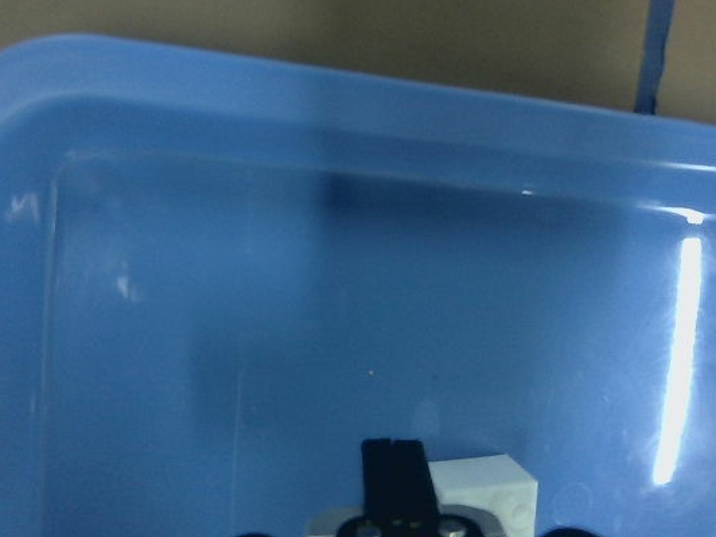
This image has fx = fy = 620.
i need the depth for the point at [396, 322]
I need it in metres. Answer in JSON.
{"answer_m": 0.196}
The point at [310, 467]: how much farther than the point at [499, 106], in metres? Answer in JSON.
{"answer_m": 0.034}
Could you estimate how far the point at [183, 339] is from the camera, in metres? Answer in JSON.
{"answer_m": 0.177}
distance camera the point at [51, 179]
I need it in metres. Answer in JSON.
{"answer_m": 0.159}
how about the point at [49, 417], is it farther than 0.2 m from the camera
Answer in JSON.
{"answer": false}
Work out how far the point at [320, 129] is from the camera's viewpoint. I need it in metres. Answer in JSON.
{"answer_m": 0.155}
